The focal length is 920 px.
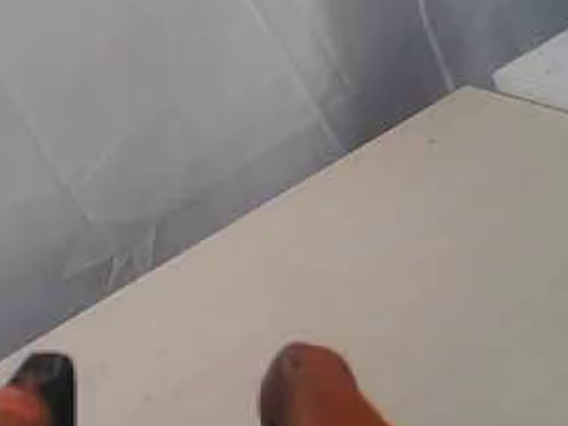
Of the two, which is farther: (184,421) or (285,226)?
(285,226)

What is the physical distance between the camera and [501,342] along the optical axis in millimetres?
475

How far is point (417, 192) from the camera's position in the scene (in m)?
0.642

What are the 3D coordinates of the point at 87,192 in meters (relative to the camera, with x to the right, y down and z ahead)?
(-0.164, -0.017, 0.761)

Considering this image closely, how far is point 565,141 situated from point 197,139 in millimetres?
299

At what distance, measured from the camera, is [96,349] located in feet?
2.094

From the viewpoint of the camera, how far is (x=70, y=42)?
28.20 inches

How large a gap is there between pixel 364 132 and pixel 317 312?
0.988 ft

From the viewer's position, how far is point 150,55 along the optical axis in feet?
2.434

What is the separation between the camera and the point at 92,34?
720mm

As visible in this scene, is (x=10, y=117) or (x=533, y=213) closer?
(x=533, y=213)

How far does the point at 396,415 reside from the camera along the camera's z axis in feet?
1.504

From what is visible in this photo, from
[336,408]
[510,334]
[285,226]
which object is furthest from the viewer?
[285,226]

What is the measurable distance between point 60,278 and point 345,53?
1.021 feet

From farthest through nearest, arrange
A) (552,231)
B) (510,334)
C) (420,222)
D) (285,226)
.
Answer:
(285,226), (420,222), (552,231), (510,334)

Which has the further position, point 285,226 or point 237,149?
point 237,149

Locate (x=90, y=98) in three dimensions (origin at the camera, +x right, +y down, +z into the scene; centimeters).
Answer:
(-15.7, -9.3, 73.7)

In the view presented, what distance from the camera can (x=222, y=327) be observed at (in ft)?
1.948

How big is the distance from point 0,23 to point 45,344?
0.816ft

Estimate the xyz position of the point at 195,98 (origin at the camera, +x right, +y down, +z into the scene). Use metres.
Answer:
(-0.073, -0.096, 0.767)

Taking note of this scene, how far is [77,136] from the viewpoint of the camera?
0.743 meters

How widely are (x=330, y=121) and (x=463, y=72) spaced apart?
12.9 cm

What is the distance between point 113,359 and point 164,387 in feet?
0.222
